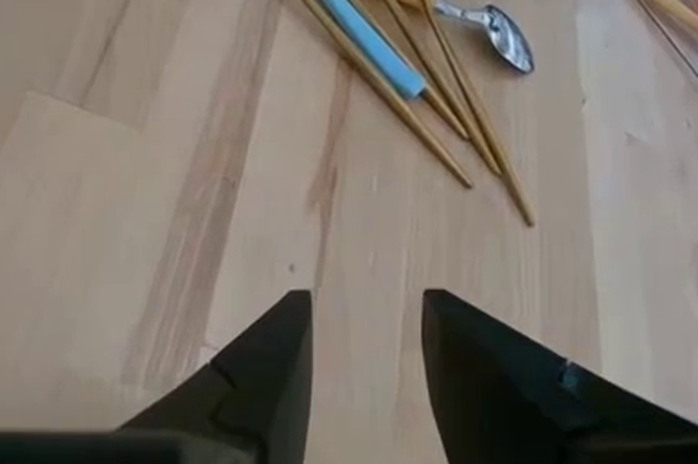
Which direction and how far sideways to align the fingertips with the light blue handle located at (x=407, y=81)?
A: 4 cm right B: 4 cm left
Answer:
A
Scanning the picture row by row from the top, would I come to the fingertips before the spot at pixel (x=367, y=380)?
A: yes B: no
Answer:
A
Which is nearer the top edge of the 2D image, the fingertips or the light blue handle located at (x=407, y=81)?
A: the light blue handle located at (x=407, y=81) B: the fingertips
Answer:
A
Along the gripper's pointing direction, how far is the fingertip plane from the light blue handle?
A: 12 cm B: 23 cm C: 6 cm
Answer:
B
